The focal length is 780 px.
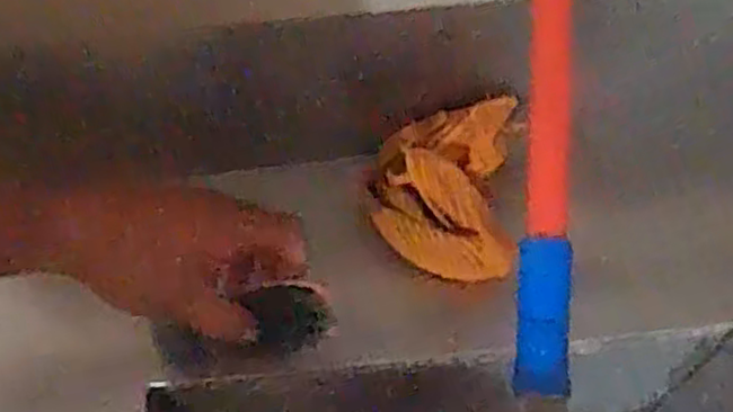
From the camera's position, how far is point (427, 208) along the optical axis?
0.631m

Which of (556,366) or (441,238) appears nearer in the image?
(556,366)

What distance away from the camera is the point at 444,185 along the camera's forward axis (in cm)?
62.8

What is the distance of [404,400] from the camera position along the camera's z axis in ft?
2.227

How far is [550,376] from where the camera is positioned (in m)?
0.384

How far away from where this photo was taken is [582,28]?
2.115ft

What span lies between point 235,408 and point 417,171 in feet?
0.850

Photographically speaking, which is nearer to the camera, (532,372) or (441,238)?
(532,372)

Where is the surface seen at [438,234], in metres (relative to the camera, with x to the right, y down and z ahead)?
(0.058, 0.023, 0.629)

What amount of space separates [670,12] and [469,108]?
0.175 metres

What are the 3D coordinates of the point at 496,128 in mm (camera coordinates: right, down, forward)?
(104, -62, 625)

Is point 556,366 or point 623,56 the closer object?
point 556,366

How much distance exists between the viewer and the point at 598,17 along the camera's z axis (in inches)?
24.96

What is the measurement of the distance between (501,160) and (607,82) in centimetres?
13.3

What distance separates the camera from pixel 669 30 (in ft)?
2.076

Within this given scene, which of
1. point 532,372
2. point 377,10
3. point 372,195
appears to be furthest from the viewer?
point 372,195

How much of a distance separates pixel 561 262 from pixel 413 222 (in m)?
0.264

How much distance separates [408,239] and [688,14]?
0.286m

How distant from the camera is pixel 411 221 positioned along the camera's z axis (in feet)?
2.082

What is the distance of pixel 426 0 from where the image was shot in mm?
583

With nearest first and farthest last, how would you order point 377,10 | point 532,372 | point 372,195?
point 532,372
point 377,10
point 372,195

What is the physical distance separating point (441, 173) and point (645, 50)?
20.0 centimetres

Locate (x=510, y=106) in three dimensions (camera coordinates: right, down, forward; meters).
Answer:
(0.115, -0.080, 0.628)
